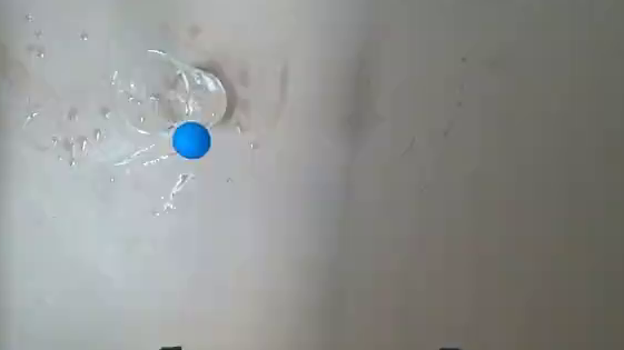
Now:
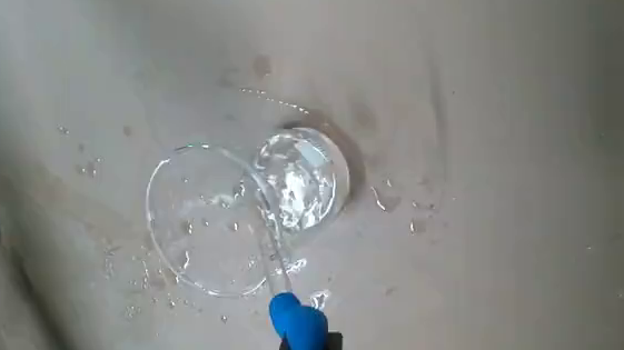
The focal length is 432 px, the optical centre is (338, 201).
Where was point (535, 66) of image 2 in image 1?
[331, 79]
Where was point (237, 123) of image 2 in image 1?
[167, 56]
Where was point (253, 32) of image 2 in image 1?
[195, 9]
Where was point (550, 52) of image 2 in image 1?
[338, 75]
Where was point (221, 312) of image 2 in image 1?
[111, 175]
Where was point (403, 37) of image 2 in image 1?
[275, 43]
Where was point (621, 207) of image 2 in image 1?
[352, 158]
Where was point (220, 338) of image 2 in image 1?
[104, 194]
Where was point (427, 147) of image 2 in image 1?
[272, 103]
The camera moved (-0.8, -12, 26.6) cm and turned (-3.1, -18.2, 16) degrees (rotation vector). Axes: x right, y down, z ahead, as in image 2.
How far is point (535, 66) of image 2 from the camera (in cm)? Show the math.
Match in image 1: (331, 79)
Lens distortion: small
Corrected for the turn = (331, 79) rotated by (3.1, 18.2, -16) degrees = (432, 36)
Parallax in x = 432 - 535 = -103 px
Pixels from centre = 432 - 338 = 94 px
Depth = (focal length × move right - pixels from centre × move ahead) / parallax = (432 × (-0.8) - 94 × 26.6) / (-103) = (-345.6 - 2500.4) / (-103) = -2846 / (-103) = 27.6 cm
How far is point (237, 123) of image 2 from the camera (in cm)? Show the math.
Match in image 1: (167, 56)
Lens distortion: small
Corrected for the turn = (167, 56) rotated by (3.1, 18.2, -16) degrees = (276, 74)
Parallax in y = 74 - 123 = -49 px
Pixels from centre = 74 - 201 = -127 px
Depth = (focal length × move down - pixels from centre × move ahead) / parallax = (432 × (-12) - (-127) × 26.6) / (-49) = (-5184 - (-3378.2)) / (-49) = -1805.8 / (-49) = 36.9 cm
